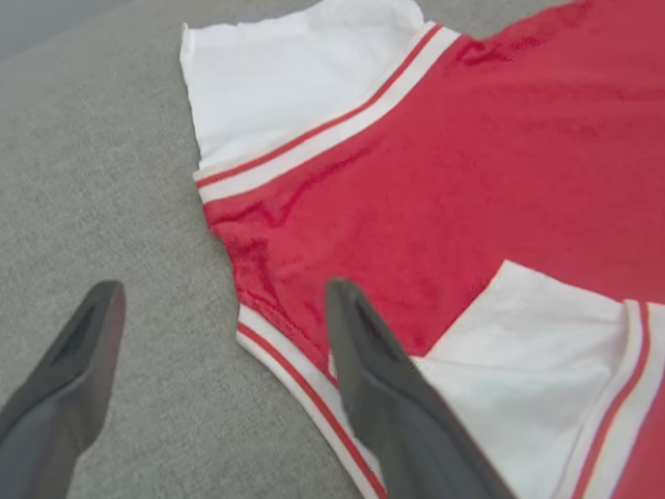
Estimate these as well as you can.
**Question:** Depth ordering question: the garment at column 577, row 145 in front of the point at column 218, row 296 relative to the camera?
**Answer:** Nope.

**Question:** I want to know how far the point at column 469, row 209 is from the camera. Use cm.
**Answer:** Approximately 25.1 cm.

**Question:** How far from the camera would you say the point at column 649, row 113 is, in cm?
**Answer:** The camera is 28.7 cm from the point at column 649, row 113.

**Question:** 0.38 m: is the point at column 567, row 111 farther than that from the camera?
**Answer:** Nope.

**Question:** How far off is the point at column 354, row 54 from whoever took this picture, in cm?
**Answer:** Looks like 28.9 cm.

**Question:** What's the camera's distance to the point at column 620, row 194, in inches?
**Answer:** It's roughly 10.4 in from the lens.

